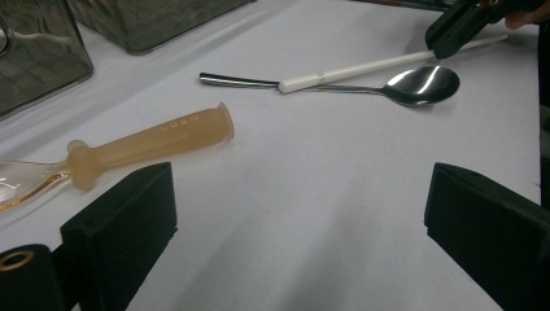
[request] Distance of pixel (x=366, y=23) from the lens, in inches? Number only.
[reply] 11.3
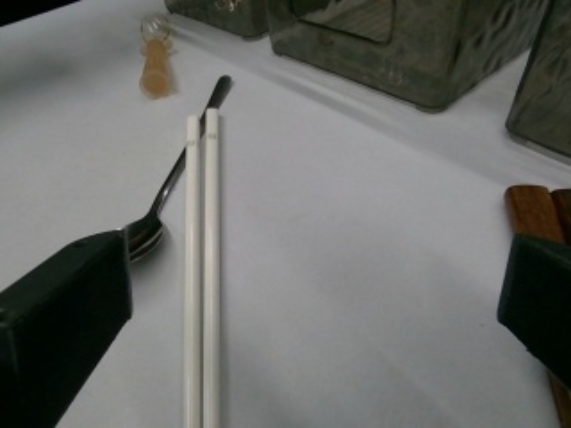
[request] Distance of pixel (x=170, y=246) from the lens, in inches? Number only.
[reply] 7.0
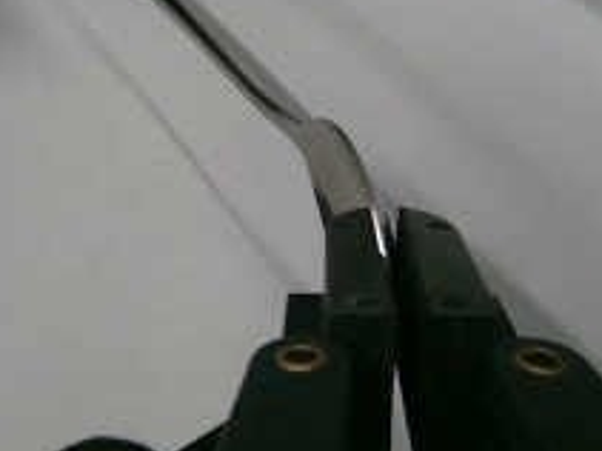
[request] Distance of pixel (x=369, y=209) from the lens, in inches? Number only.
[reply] 3.9
